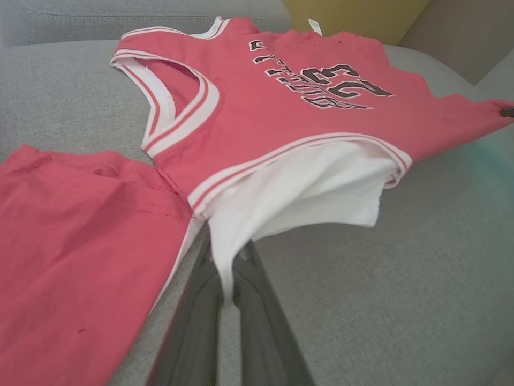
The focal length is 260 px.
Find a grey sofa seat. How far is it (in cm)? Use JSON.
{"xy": [37, 20], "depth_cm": 37.2}
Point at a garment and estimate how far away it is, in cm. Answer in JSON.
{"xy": [35, 248], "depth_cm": 14.7}
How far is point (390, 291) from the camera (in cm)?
20.5
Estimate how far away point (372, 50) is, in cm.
39.9
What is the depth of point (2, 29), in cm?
40.9
